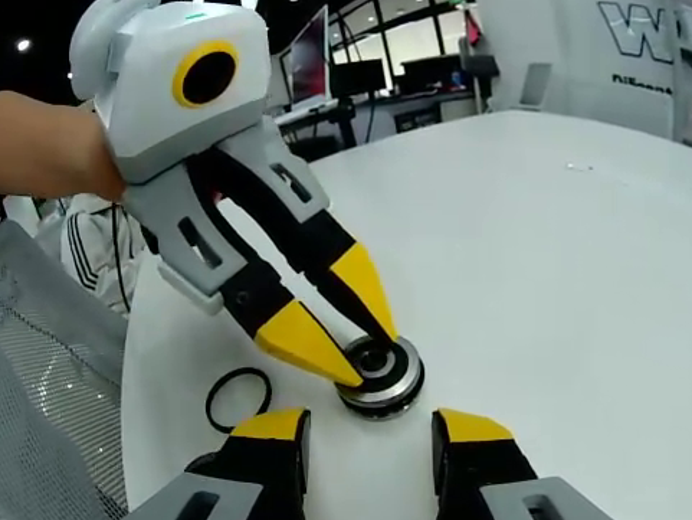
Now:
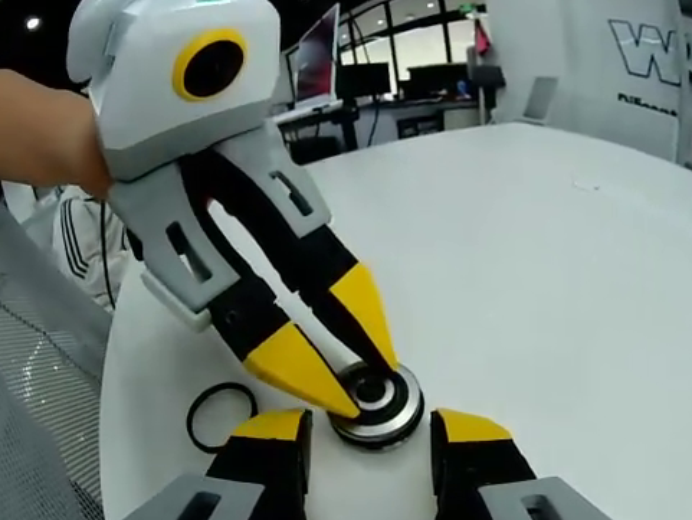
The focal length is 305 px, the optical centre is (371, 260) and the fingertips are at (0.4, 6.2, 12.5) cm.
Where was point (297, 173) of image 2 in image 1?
[295, 164]
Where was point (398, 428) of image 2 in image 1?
[400, 393]
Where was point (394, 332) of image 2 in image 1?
[394, 307]
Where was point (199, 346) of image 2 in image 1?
[214, 335]
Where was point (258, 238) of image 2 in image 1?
[263, 225]
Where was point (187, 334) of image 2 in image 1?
[202, 322]
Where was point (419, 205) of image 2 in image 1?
[417, 195]
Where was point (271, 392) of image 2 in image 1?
[280, 368]
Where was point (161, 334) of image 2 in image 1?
[178, 330]
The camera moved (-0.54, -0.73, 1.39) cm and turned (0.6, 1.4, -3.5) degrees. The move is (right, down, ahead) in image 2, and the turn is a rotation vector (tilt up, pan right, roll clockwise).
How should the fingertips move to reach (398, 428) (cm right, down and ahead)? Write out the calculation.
Match in image 1: (400, 393)
Lens distortion: too large to triangulate
Depth by eye ≈ 10.8 cm
Right of the camera ≈ 1.1 cm
Down from the camera ≈ 6.7 cm
From the fingertips = (right, down, depth) - fingertips = (1.1, 6.7, 10.8) - (0.4, 6.2, 12.5) = (0.7, 0.5, -1.7) cm
Between the fingers? yes
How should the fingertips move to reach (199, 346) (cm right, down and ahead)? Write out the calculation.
Match in image 1: (214, 335)
Lens distortion: too large to triangulate
Depth by eye ≈ 18.1 cm
Right of the camera ≈ -11.9 cm
Down from the camera ≈ 6.0 cm
From the fingertips = (right, down, depth) - fingertips = (-11.9, 6.0, 18.1) - (0.4, 6.2, 12.5) = (-12.3, -0.2, 5.6) cm
Between the fingers? no
